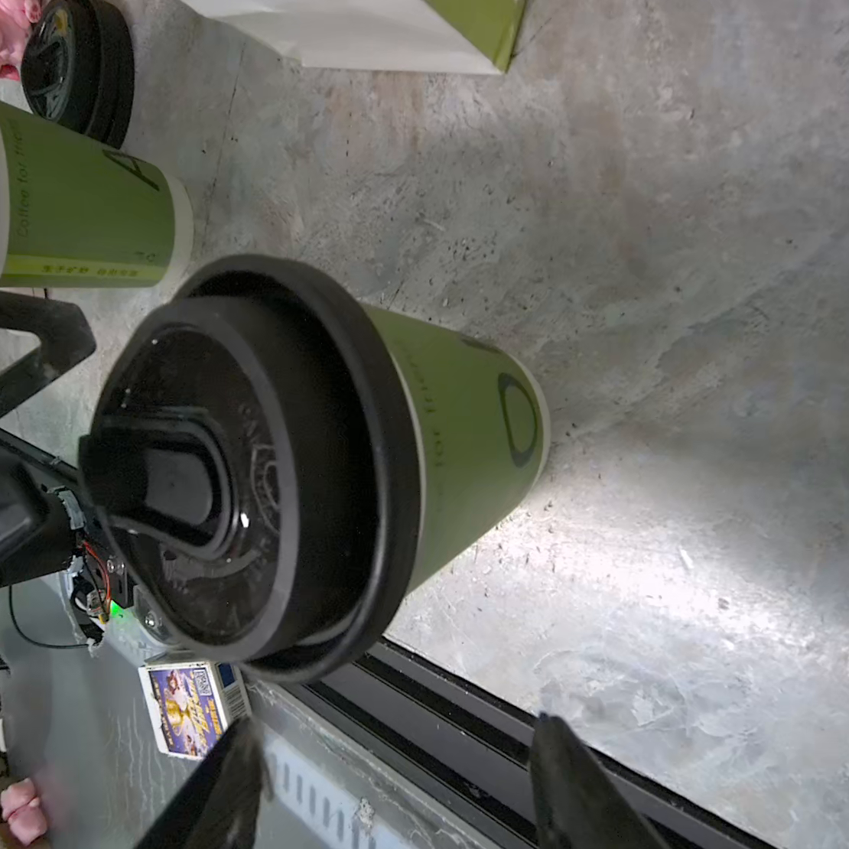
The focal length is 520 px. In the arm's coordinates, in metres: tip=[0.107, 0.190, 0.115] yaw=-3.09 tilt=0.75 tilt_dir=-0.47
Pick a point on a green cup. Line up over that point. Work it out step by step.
Green cup: at (18, 205)
Where the gripper would land: (589, 573)
Error right in the image ≈ -0.222 m
Error up in the image ≈ 0.136 m
Image right, in the arm's axes = (cos(yaw), sin(yaw)) = (cos(-3.09), sin(-3.09)) = (-0.999, -0.052)
Image up, in the arm's axes = (-sin(yaw), cos(yaw)) = (0.052, -0.999)
Move = error right * image right + error up * image up = -0.222 * (-0.999, -0.052) + 0.136 * (0.052, -0.999) = (0.229, -0.124) m
Target = tip + move = (0.107, 0.190) + (0.229, -0.124) = (0.336, 0.066) m
Distance to move = sqrt(0.229^2 + (-0.124)^2) = 0.260 m
Lined up already (within 0.02 m)? 0.260 >= 0.02, so no
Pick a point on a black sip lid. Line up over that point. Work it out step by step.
Black sip lid: at (248, 453)
Where the gripper would land: (589, 573)
Error right in the image ≈ -0.031 m
Error up in the image ≈ 0.049 m
Image right, in the arm's axes = (cos(yaw), sin(yaw)) = (cos(-3.09), sin(-3.09)) = (-0.999, -0.052)
Image up, in the arm's axes = (-sin(yaw), cos(yaw)) = (0.052, -0.999)
Move = error right * image right + error up * image up = -0.031 * (-0.999, -0.052) + 0.049 * (0.052, -0.999) = (0.034, -0.047) m
Target = tip + move = (0.107, 0.190) + (0.034, -0.047) = (0.141, 0.143) m
Distance to move = sqrt(0.034^2 + (-0.047)^2) = 0.058 m
Lined up already (within 0.02 m)? 0.058 >= 0.02, so no
